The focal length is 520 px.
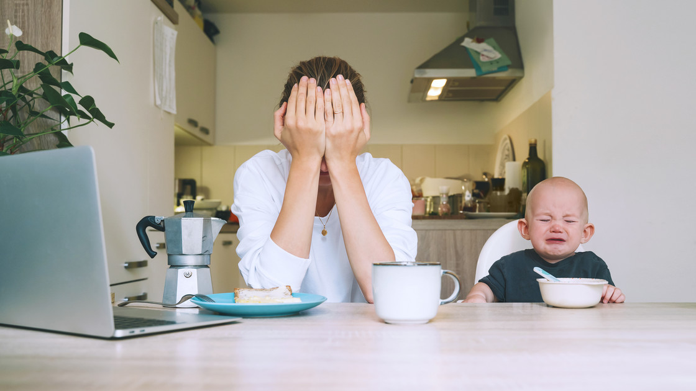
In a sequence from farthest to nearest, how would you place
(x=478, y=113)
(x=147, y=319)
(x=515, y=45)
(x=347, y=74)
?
1. (x=478, y=113)
2. (x=515, y=45)
3. (x=347, y=74)
4. (x=147, y=319)

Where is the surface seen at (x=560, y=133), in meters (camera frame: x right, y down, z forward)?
(0.93, -0.27, 2.30)

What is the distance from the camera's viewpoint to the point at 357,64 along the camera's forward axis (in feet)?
13.0

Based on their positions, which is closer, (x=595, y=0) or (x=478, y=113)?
(x=595, y=0)

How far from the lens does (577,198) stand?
4.18 ft

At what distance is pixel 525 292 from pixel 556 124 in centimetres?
133

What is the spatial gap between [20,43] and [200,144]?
2738 millimetres

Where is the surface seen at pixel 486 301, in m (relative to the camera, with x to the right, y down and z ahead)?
(0.31, 0.24, 1.16)

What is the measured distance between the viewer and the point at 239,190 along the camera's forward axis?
3.98ft

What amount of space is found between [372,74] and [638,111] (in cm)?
209

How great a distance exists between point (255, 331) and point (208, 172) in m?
3.48

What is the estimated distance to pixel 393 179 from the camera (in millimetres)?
1289

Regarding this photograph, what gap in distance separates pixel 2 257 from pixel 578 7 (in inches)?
93.7

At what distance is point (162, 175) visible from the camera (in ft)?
7.96

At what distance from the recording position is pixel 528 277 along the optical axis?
1.21 m

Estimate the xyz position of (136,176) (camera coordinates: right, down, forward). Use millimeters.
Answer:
(-858, -77, 2125)

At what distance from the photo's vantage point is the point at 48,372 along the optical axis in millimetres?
439

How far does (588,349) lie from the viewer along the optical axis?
525 mm

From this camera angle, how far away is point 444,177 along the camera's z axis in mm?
3904

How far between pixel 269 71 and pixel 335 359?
12.2 ft

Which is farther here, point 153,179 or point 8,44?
point 153,179

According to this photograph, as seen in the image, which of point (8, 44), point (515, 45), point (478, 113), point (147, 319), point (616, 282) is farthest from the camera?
point (478, 113)
